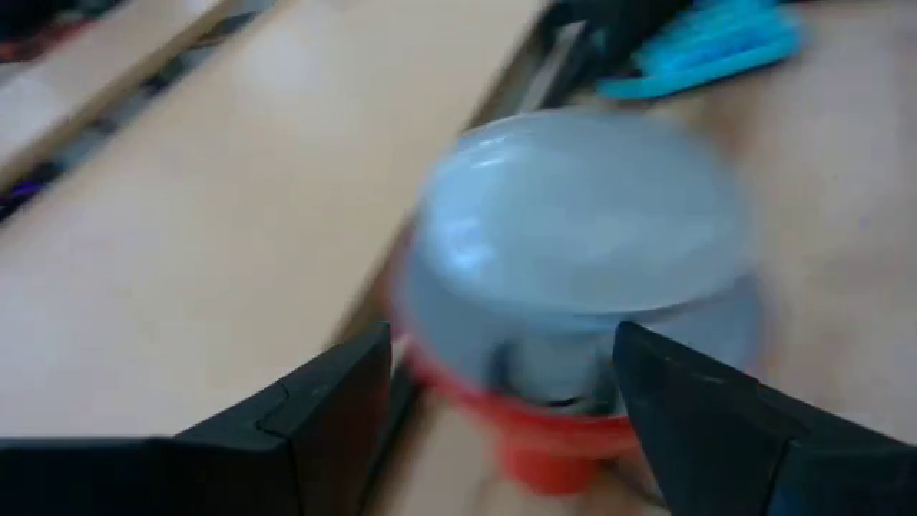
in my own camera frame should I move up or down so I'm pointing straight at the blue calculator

up

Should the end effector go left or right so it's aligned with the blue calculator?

right

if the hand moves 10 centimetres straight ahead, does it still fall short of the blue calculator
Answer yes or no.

Yes.

